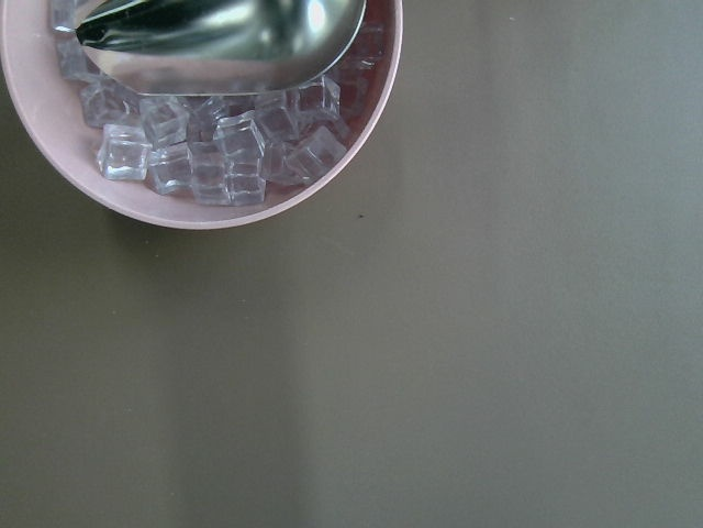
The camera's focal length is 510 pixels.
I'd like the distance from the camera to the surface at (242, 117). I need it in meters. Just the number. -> 0.285
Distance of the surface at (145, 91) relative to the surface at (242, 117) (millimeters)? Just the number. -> 53
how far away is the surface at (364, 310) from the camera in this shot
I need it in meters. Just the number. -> 0.349
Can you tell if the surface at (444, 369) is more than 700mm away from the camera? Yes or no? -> No
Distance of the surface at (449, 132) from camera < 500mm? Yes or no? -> Yes
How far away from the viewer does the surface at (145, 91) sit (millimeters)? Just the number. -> 278
